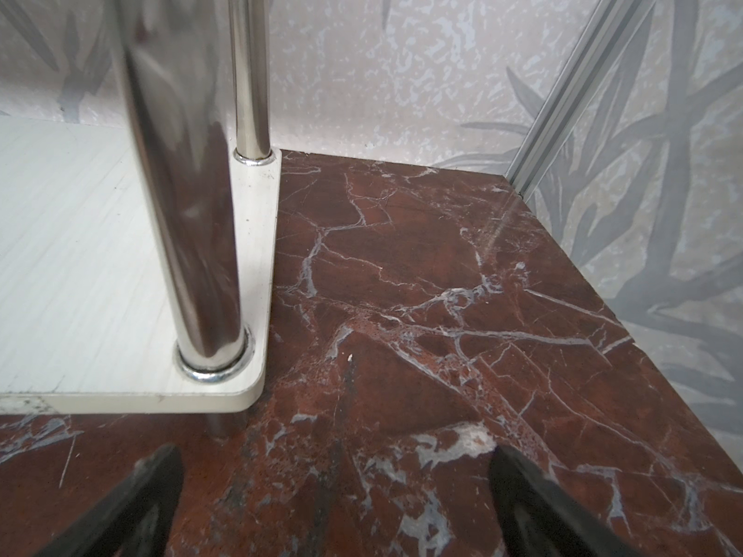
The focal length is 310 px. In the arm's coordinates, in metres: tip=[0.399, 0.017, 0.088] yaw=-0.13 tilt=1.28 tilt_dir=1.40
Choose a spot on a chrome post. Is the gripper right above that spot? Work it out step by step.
Chrome post: at (172, 47)
Spot straight below the gripper: (307, 524)
Offset right in the picture ≈ -0.039 m
Offset up in the picture ≈ 0.032 m
Picture right, in the arm's axes = (cos(yaw), sin(yaw)) = (cos(-0.13), sin(-0.13)) = (0.992, -0.130)
Picture up, in the arm's axes = (-sin(yaw), cos(yaw)) = (0.130, 0.992)
Move = offset right × picture right + offset up × picture up = -0.039 × (0.992, -0.130) + 0.032 × (0.130, 0.992) = (-0.035, 0.037) m
Goal = tip + move = (0.399, 0.017) + (-0.035, 0.037) = (0.364, 0.054) m
Distance to move = √((-0.035)² + 0.037²) = 0.051 m
Lined up (within 0.02 m)? 0.051 ≥ 0.02, so no
